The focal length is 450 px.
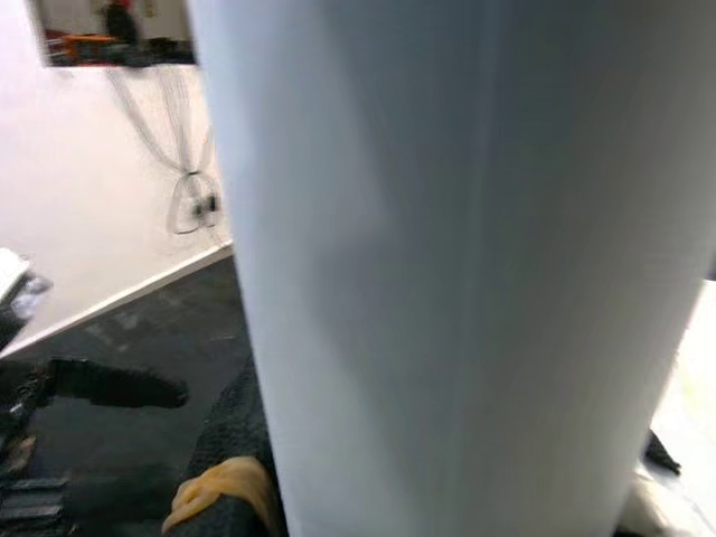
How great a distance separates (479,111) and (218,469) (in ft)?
0.188

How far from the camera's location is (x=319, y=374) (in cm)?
6.0

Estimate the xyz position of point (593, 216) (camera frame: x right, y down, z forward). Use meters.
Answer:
(0.025, -0.005, 0.048)

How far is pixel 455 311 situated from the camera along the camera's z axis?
52mm

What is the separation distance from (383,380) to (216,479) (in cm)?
2.7

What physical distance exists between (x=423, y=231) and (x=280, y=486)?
48 millimetres

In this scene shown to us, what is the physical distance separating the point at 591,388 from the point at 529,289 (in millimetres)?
15

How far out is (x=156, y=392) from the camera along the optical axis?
0.256 meters

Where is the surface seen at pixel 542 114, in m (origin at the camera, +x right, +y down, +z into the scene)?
(0.018, -0.015, 0.046)

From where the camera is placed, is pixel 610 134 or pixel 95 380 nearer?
pixel 610 134

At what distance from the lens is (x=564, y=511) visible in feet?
0.205

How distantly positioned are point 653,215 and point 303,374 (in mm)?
46

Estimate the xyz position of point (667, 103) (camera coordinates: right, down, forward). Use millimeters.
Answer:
(32, -16, 47)

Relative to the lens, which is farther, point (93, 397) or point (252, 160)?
point (93, 397)

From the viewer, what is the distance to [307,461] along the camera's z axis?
0.218ft

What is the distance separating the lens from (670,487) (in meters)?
0.062

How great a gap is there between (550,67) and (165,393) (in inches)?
10.57

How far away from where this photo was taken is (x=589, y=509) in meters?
0.063

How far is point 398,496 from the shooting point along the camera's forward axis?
0.063 meters

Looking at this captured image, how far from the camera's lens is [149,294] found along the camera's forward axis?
0.506 metres

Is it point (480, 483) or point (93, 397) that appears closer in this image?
point (480, 483)
